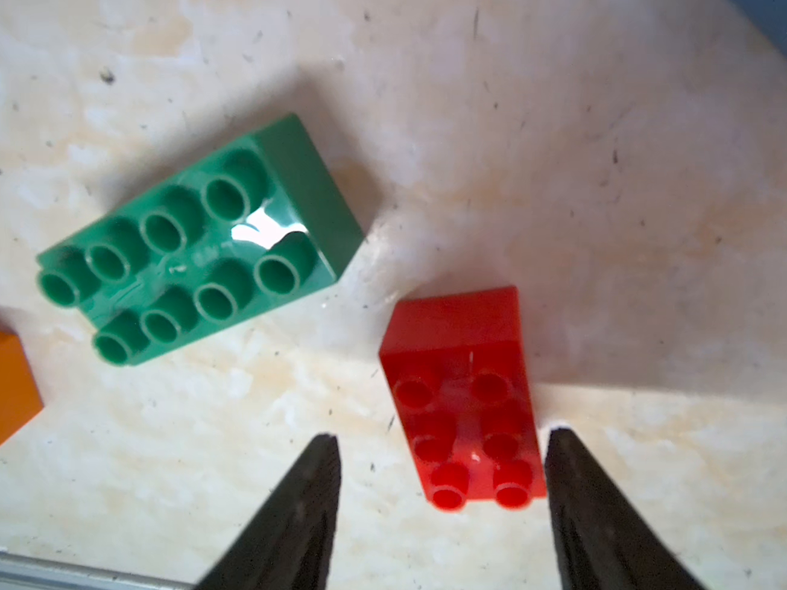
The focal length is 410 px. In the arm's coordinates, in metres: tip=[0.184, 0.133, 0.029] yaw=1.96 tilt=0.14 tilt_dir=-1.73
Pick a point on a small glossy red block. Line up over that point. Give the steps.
Small glossy red block: at (453, 344)
Where the gripper would land: (440, 468)
Offset right in the image ≈ 0.002 m
Offset up in the image ≈ 0.031 m
Image right, in the arm's axes = (cos(yaw), sin(yaw)) = (cos(1.96), sin(1.96)) = (-0.379, 0.925)
Image up, in the arm's axes = (-sin(yaw), cos(yaw)) = (-0.925, -0.379)
Move = offset right * image right + offset up * image up = 0.002 * (-0.379, 0.925) + 0.031 * (-0.925, -0.379) = (-0.029, -0.010) m
Goal = tip + move = (0.184, 0.133) + (-0.029, -0.010) = (0.155, 0.123) m
Length of the move = sqrt((-0.029)^2 + (-0.010)^2) = 0.031 m
Lined up before the move (within 0.02 m)? 0.031 >= 0.02, so no
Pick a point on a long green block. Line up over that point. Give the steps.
Long green block: at (243, 233)
Where the gripper would land: (440, 468)
Offset right in the image ≈ -0.040 m
Offset up in the image ≈ 0.052 m
Image right, in the arm's axes = (cos(yaw), sin(yaw)) = (cos(1.96), sin(1.96)) = (-0.379, 0.925)
Image up, in the arm's axes = (-sin(yaw), cos(yaw)) = (-0.925, -0.379)
Move = offset right * image right + offset up * image up = -0.040 * (-0.379, 0.925) + 0.052 * (-0.925, -0.379) = (-0.033, -0.057) m
Goal = tip + move = (0.184, 0.133) + (-0.033, -0.057) = (0.151, 0.076) m
Length of the move = sqrt((-0.033)^2 + (-0.057)^2) = 0.066 m
Lined up before the move (within 0.02 m)? 0.066 >= 0.02, so no
